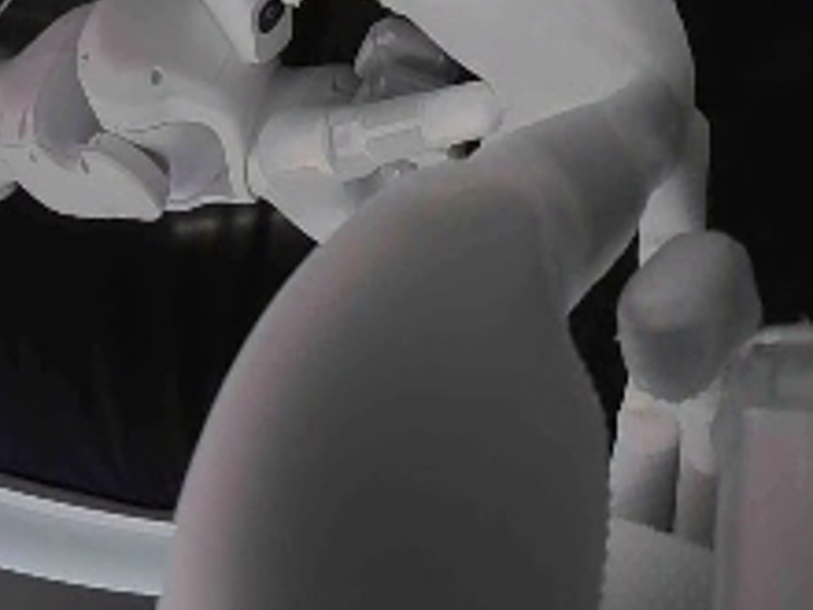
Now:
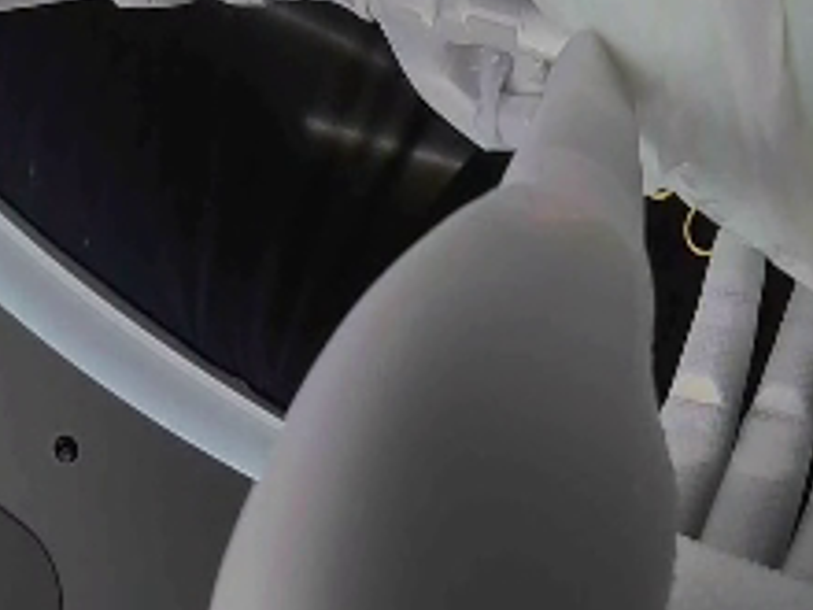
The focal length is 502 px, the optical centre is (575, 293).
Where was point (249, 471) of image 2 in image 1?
hidden
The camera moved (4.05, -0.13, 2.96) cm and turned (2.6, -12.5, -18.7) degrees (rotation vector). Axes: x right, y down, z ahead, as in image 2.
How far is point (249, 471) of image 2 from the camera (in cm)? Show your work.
Match in image 1: hidden, so can't triangulate
Estimated depth ~ 140.3 cm
